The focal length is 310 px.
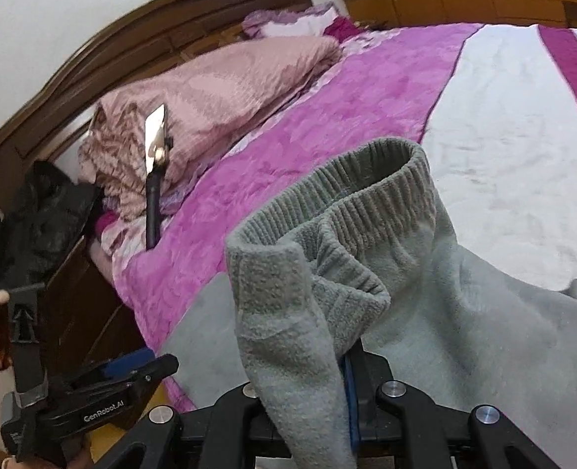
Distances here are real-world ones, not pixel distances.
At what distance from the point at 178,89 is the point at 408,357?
783mm

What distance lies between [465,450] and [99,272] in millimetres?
908

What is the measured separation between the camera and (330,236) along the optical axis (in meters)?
0.10

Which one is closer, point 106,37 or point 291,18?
point 106,37

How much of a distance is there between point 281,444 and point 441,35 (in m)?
1.34

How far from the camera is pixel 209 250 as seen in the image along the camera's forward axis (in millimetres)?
430

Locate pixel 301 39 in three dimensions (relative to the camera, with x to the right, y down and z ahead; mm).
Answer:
(25, -671, 903)

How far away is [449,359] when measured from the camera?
152 mm

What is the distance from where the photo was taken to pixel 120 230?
2.176 feet

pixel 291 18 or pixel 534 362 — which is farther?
pixel 291 18

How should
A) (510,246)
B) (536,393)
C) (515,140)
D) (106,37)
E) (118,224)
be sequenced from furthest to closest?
(106,37) → (118,224) → (515,140) → (510,246) → (536,393)

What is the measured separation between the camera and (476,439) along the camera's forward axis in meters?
0.05

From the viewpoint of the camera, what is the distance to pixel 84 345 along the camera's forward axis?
0.70 m

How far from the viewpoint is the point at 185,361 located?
0.970 ft

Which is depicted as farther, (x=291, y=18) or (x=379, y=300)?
(x=291, y=18)

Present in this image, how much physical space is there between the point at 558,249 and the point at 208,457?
0.30m

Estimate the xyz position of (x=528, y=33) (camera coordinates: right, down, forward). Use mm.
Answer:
(870, -800, 705)

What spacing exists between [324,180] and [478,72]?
68.2cm

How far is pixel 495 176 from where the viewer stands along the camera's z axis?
0.30 meters

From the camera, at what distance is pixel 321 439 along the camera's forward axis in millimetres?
64

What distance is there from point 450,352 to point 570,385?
0.09 m

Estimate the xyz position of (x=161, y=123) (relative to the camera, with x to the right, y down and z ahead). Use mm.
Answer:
(-291, -252, 622)

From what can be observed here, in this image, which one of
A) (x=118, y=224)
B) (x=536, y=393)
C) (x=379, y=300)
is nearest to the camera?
(x=379, y=300)
